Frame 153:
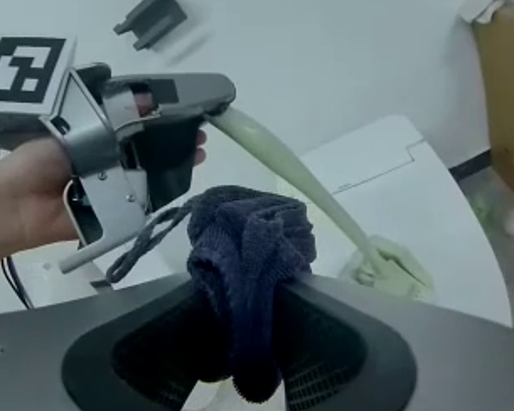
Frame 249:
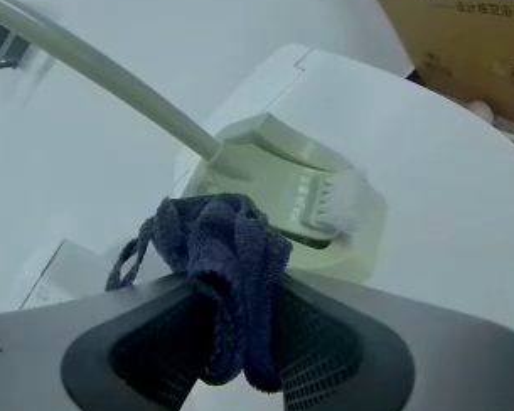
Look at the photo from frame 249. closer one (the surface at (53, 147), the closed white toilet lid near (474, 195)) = the closed white toilet lid near (474, 195)
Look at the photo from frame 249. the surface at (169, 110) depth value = 131 mm
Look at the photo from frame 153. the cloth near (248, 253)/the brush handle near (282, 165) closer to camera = the cloth
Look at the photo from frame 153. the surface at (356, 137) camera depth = 669 mm
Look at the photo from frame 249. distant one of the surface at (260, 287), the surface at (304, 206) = the surface at (304, 206)
